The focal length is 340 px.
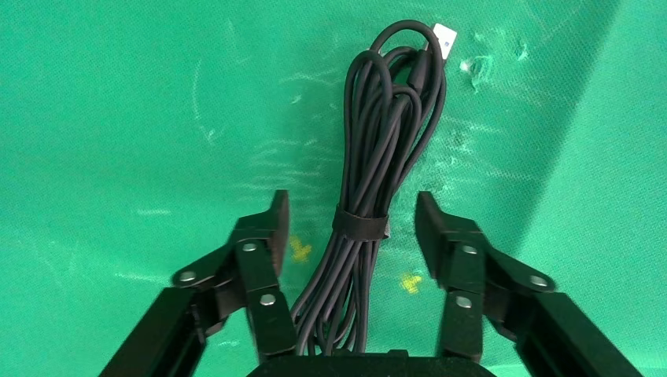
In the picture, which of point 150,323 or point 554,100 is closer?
point 150,323

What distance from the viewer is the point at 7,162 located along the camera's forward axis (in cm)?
19.0

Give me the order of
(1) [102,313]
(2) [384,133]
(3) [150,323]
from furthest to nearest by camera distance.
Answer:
1. (1) [102,313]
2. (2) [384,133]
3. (3) [150,323]

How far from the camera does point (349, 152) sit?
16.1 centimetres

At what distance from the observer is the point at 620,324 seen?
18.6 centimetres

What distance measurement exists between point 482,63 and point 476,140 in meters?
0.037

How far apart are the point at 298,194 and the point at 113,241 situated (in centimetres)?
11.2

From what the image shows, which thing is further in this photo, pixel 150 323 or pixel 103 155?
pixel 103 155

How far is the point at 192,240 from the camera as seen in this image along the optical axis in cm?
19.1

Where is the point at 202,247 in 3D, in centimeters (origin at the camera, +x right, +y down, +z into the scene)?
(-7.4, 3.1, 19.2)

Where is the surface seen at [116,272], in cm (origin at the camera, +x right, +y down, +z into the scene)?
(-12.7, 4.7, 19.9)

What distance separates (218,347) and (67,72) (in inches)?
6.81

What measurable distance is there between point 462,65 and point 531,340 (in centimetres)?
12.4

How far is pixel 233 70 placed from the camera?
0.172 meters

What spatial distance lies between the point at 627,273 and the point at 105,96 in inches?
11.47

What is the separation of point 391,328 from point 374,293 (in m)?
0.024

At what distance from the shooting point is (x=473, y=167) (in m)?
0.174

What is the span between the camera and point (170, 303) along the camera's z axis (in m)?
0.092

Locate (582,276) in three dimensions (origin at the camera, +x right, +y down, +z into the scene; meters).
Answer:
(0.133, 0.045, 0.181)

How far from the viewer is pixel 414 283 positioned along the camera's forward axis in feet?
0.617

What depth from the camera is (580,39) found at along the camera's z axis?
0.159 m

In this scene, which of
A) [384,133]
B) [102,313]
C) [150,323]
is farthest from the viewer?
[102,313]

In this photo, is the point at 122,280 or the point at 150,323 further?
the point at 122,280
